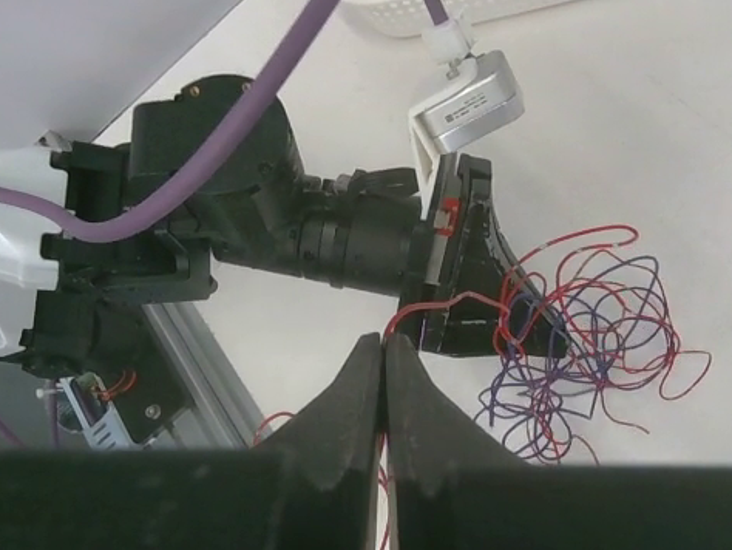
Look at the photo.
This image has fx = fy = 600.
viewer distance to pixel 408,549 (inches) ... 2.0
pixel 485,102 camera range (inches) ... 10.4
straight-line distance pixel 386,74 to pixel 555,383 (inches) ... 13.3
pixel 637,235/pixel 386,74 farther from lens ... pixel 386,74
